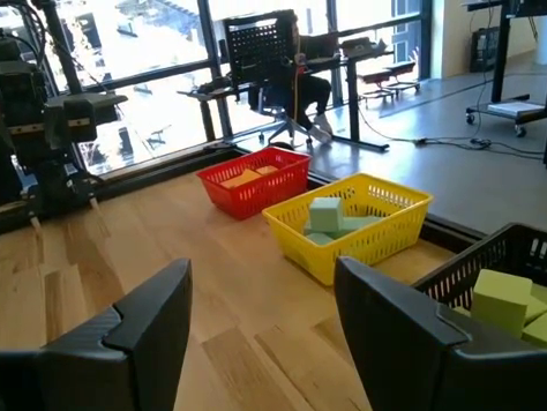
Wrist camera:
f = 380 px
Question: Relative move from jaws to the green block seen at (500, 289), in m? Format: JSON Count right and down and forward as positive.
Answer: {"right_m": 0.170, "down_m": 0.083, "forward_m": 0.121}

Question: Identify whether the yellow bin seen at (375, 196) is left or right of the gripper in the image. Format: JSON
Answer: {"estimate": "right"}

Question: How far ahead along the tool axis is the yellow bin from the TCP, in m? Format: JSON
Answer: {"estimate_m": 0.346}

